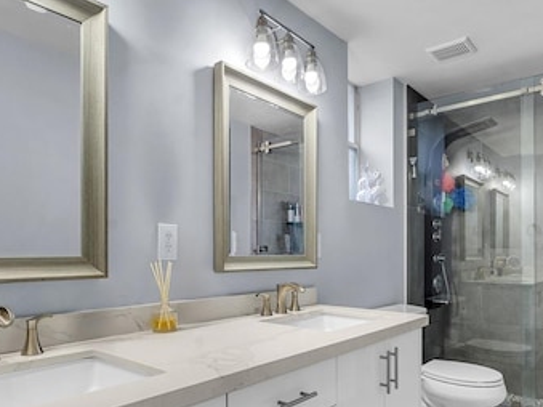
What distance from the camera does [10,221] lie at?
3.89ft

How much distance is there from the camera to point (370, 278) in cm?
281

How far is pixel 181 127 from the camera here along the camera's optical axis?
1672 mm

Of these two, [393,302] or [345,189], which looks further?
[393,302]

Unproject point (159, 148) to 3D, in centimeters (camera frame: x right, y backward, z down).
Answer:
(-39, -158, -19)

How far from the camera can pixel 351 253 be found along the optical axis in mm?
2640

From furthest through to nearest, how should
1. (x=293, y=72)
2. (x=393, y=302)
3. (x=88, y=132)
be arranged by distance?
(x=393, y=302)
(x=293, y=72)
(x=88, y=132)

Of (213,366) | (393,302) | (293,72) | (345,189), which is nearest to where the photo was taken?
(213,366)

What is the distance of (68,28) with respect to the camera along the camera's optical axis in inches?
53.6

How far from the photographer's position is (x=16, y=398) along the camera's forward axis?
1.01m

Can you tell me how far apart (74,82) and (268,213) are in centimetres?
98

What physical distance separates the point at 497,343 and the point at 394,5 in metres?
2.33

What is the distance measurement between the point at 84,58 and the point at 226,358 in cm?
97

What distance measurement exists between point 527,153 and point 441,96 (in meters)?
0.79

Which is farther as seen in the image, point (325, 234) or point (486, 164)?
point (486, 164)

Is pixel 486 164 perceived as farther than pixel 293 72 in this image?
Yes

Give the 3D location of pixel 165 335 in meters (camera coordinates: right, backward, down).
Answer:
(-0.33, -1.39, 0.41)

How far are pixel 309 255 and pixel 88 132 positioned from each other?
4.03 ft

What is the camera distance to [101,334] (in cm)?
132

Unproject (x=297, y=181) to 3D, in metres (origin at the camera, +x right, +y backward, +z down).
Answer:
(0.12, -2.23, -0.10)

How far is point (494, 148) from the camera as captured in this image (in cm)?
330

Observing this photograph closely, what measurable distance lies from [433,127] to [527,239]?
1.01 m

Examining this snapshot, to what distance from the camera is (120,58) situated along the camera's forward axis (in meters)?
1.49
